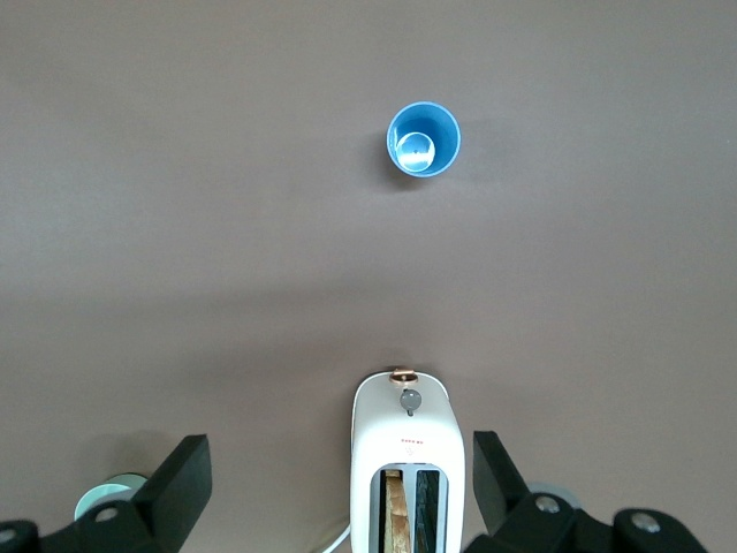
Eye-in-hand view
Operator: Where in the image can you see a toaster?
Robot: (409, 462)
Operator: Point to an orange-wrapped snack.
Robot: Not visible.
